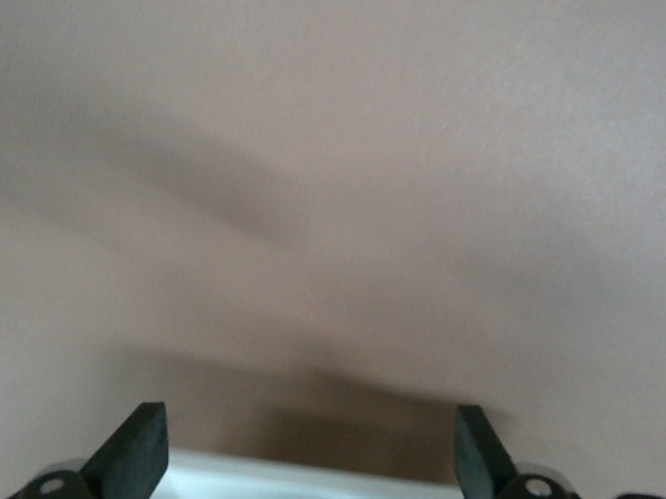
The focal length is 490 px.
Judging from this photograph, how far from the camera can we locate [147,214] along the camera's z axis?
27.3cm

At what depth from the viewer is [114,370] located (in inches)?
12.32

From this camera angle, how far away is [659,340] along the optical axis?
1.017 feet

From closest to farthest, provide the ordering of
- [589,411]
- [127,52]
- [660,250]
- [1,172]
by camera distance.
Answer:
[127,52] → [1,172] → [660,250] → [589,411]

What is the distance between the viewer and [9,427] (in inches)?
12.97

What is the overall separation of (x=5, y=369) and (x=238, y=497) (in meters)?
0.168

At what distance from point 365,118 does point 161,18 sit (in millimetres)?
110

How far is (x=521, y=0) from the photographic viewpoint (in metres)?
0.233

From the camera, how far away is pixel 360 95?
0.818 feet

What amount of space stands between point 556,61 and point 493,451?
0.204 m

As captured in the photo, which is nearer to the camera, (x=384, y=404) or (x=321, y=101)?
(x=321, y=101)

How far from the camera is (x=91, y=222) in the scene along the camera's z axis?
274mm

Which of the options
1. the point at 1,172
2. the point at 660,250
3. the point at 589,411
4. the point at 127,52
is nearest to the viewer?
the point at 127,52

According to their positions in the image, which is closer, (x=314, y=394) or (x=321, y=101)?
(x=321, y=101)

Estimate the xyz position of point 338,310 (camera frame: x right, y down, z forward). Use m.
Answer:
(0.003, 0.037, 0.298)

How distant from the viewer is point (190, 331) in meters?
0.302

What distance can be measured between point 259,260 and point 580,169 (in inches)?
7.34

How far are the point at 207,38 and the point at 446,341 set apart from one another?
22.0 centimetres

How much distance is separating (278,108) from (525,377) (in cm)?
23.0

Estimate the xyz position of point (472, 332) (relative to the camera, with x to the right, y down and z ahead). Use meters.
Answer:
(0.087, 0.052, 0.306)

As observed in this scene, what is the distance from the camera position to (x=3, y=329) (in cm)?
30.0

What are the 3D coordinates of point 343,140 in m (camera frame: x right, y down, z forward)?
(0.005, -0.057, 0.258)

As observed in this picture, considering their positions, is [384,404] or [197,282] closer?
[197,282]
